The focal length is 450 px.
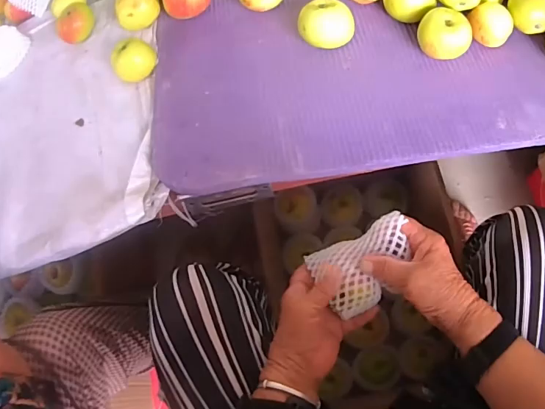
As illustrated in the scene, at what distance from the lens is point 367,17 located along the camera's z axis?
543mm

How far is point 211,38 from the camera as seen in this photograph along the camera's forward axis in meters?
0.561

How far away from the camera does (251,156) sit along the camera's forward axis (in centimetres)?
47.8

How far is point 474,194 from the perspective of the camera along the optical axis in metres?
0.870

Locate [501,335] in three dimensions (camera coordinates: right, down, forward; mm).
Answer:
(200, 113, 348)

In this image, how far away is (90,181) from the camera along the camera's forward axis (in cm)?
51.8

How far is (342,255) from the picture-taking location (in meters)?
0.434

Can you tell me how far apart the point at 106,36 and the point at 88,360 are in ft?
1.471

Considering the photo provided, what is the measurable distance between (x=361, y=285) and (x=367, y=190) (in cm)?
44.7

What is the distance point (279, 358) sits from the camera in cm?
39.3

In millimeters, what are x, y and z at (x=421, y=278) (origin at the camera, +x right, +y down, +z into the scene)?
(131, 64, 379)

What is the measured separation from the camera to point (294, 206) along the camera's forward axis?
0.802 metres

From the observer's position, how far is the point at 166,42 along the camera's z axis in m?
0.571

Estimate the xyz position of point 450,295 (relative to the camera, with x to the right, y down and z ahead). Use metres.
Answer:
(0.155, 0.078, 0.368)

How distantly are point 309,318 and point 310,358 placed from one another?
37mm
